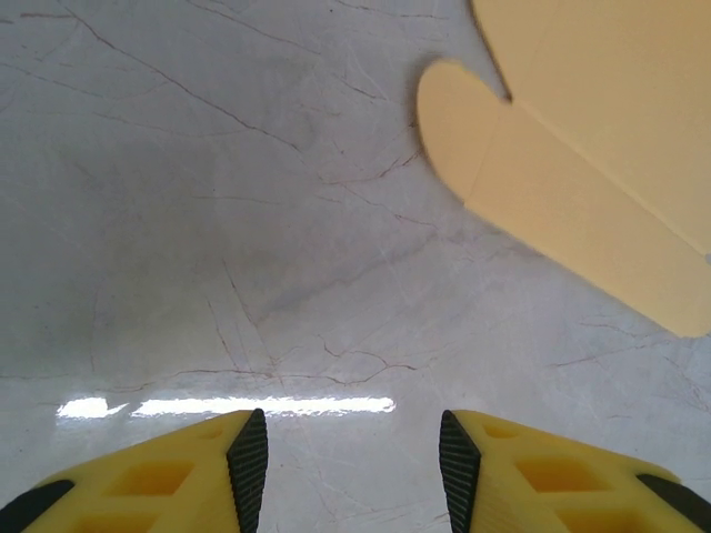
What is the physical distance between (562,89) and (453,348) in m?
0.102

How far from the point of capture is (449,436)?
86 mm

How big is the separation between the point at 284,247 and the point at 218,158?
30 millimetres

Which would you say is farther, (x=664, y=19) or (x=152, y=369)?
(x=664, y=19)

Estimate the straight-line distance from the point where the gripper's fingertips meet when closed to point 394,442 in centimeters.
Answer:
7.1

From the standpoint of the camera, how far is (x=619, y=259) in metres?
0.186

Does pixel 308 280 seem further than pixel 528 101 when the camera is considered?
No

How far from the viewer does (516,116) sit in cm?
15.1

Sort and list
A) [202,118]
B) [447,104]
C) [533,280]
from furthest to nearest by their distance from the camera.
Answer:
1. [533,280]
2. [447,104]
3. [202,118]

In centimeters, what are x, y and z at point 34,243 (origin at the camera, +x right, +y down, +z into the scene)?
(-7.5, -0.6, 10.3)

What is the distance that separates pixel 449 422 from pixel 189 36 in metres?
0.109

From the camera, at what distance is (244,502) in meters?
0.077

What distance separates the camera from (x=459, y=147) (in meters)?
0.145

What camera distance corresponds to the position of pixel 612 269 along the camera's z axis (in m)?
0.186

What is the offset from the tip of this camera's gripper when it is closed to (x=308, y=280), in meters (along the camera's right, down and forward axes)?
(-0.013, -0.031, 0.039)

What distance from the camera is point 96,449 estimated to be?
0.382ft

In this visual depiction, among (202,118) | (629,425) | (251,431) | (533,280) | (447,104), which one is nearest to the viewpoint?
(251,431)

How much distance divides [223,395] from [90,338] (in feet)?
0.129

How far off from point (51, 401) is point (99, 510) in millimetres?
69

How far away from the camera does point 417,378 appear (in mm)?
155

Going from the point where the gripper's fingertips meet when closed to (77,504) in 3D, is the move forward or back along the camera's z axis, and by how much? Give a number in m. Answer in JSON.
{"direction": "back", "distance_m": 0.036}

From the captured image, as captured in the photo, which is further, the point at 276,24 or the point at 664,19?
the point at 664,19

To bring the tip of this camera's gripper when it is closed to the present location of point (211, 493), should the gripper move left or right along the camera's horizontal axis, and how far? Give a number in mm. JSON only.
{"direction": "left", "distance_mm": 20}

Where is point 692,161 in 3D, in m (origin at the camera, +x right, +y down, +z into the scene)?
(0.155, -0.048, 0.194)

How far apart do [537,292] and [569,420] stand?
2.62 inches

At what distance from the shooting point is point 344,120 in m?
0.128

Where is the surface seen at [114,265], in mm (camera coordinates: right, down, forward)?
(-60, -1, 110)
